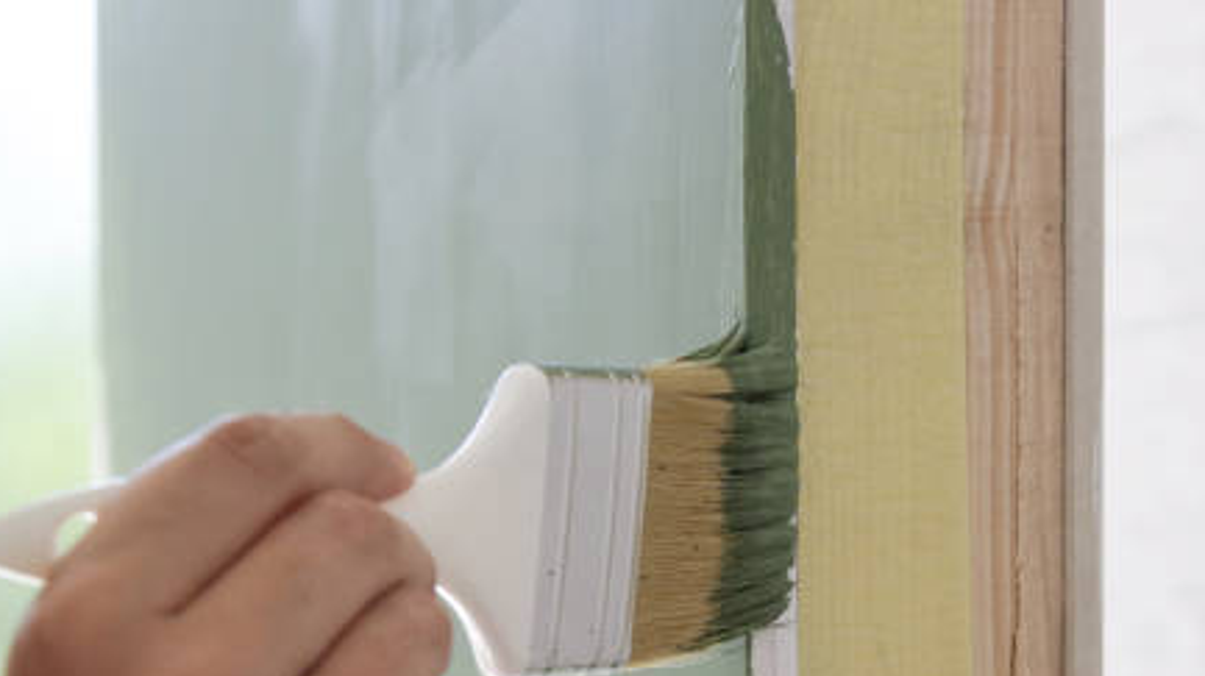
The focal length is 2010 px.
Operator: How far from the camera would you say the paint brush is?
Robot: 0.406 meters
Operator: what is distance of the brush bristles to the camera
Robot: 0.434 meters
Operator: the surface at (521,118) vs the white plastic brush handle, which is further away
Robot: The surface at (521,118)
